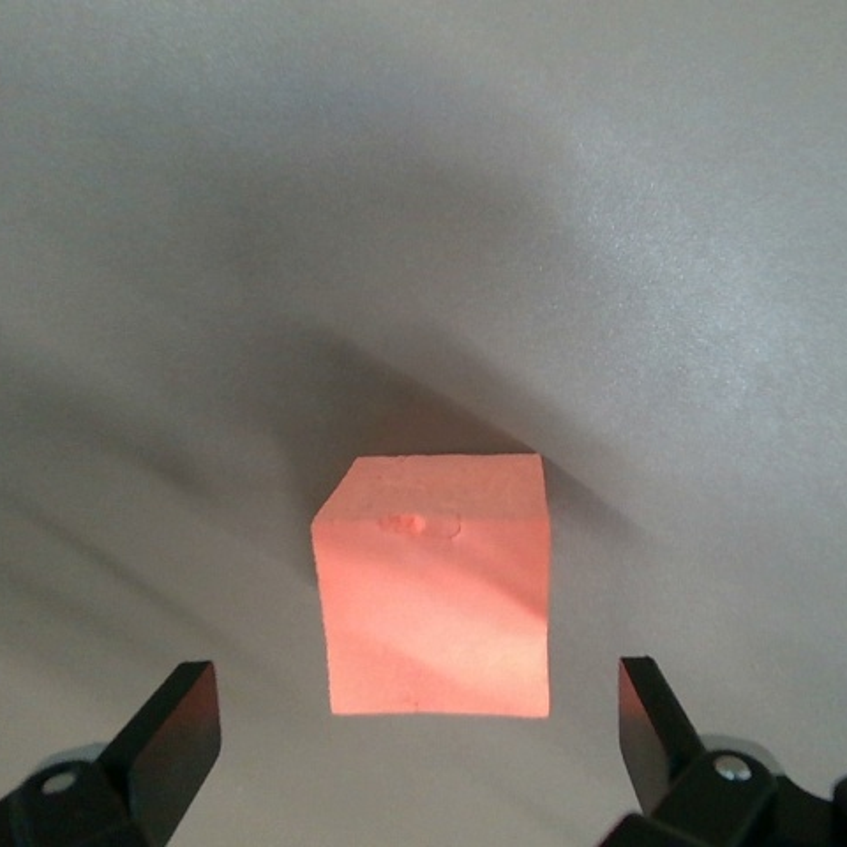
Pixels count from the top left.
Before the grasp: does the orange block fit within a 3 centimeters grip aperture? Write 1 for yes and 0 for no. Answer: 0
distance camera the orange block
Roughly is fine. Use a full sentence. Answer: From the viewpoint of this photo, the orange block is 18 centimeters away.
